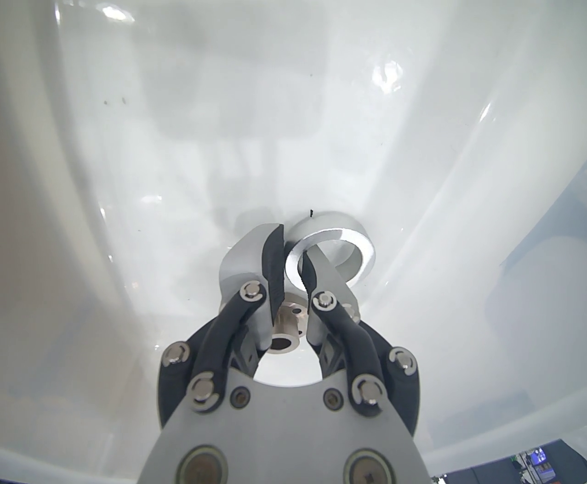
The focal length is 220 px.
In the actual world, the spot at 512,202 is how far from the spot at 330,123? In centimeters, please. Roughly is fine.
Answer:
about 12 centimeters
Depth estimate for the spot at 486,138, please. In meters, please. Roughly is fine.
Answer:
about 0.10 meters
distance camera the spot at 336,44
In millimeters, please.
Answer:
about 76 millimeters
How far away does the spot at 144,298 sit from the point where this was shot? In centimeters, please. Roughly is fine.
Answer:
about 15 centimeters
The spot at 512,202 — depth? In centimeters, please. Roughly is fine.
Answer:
about 13 centimeters
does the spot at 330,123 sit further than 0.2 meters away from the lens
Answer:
no
